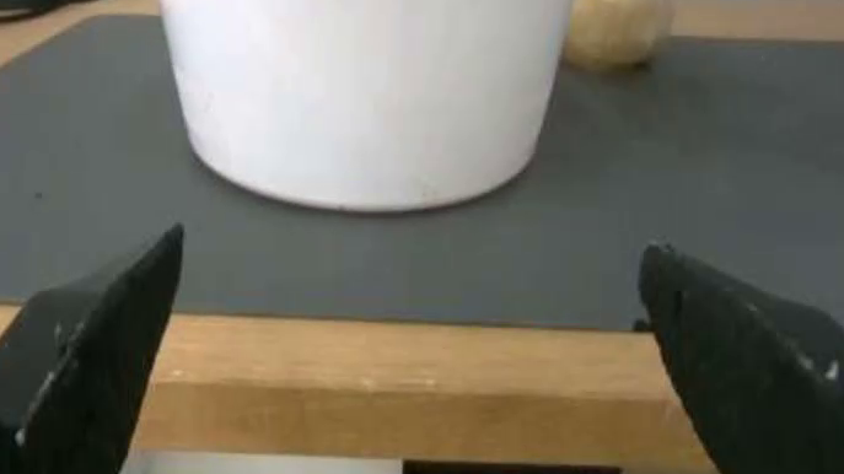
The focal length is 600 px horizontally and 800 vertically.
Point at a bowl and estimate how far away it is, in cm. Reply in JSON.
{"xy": [365, 42], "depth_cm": 23.5}
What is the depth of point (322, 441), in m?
0.20
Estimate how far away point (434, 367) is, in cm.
20.7
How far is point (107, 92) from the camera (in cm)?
39.7
